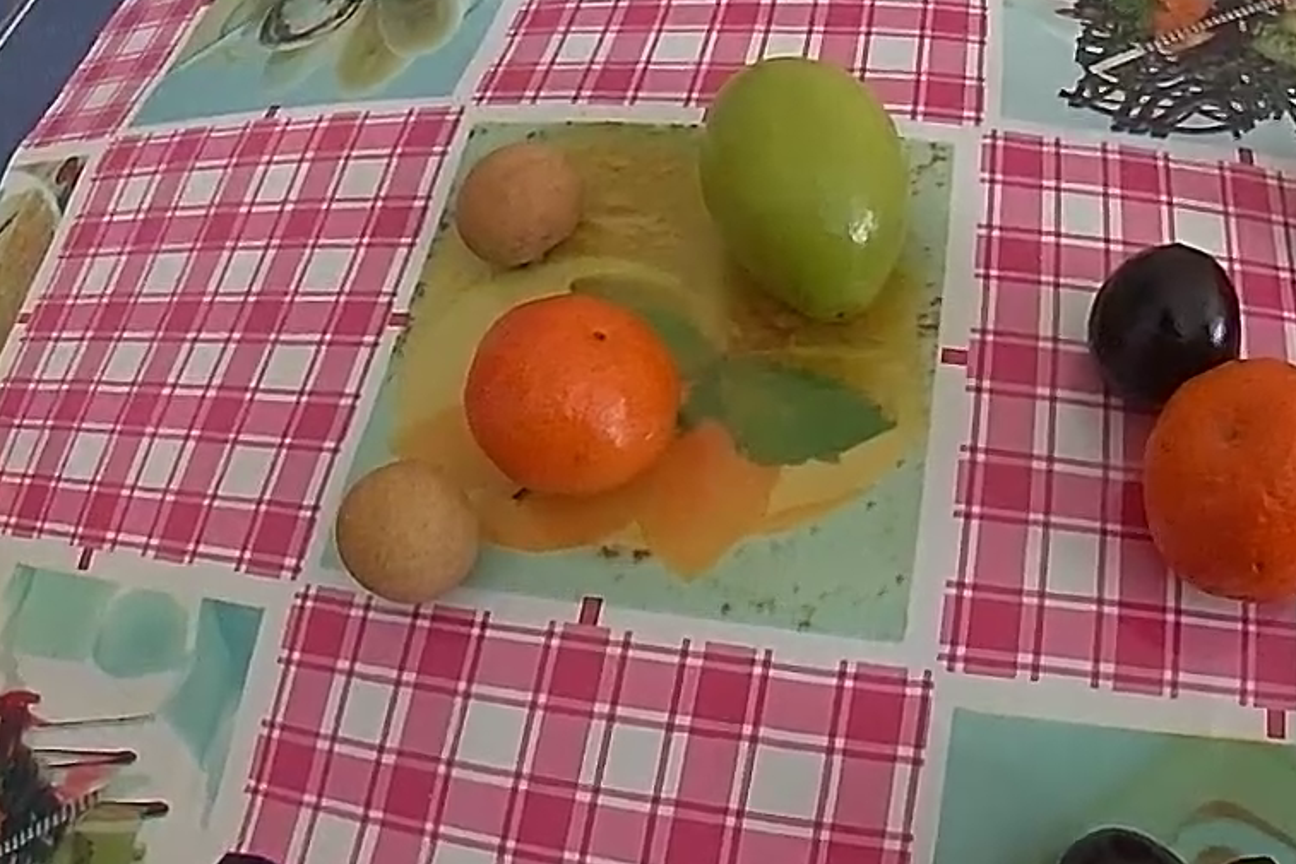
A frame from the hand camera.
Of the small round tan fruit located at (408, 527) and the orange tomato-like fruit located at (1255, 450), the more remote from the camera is the small round tan fruit.
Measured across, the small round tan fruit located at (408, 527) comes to 1.0 in.
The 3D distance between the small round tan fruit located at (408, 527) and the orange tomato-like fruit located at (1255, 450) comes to 5.5 in.
